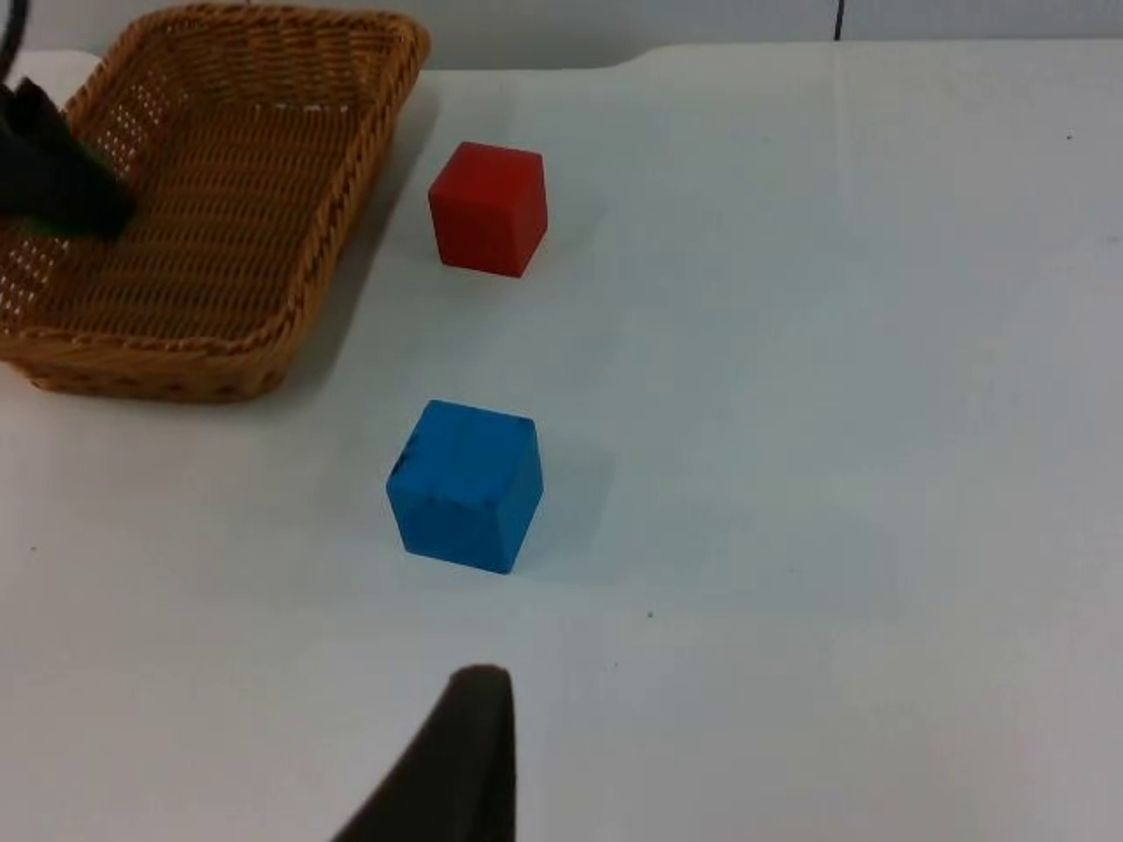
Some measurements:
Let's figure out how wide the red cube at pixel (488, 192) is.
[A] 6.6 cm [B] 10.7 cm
A
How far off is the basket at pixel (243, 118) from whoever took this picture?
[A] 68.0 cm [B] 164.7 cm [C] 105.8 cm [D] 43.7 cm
A
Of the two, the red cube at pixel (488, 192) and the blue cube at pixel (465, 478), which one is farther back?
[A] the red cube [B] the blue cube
A
